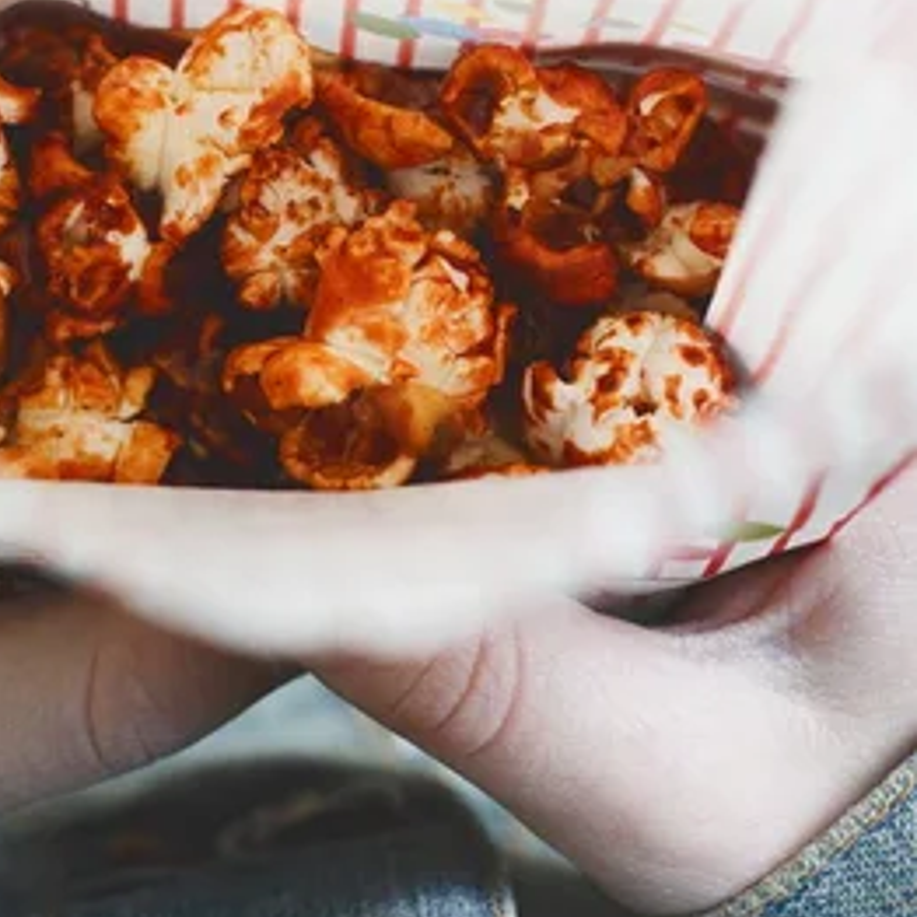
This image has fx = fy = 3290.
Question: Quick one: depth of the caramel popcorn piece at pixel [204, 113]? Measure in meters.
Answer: about 0.441 m

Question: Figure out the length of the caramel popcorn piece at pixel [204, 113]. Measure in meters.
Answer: about 0.030 m

